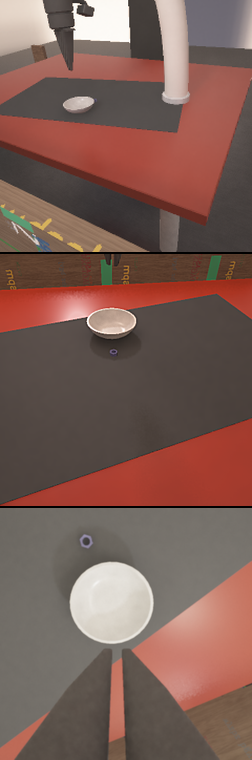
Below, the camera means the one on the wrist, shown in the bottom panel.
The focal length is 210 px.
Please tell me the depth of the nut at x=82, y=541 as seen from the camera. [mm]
Estimated at 237 millimetres.

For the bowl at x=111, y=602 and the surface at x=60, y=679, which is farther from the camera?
My answer is the surface at x=60, y=679.

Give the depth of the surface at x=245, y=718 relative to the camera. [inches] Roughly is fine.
About 21 inches.

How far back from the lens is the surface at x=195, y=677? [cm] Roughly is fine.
The depth is 33 centimetres.

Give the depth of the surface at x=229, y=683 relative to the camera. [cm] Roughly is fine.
Looks like 34 centimetres.

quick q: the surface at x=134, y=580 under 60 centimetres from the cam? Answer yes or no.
Yes

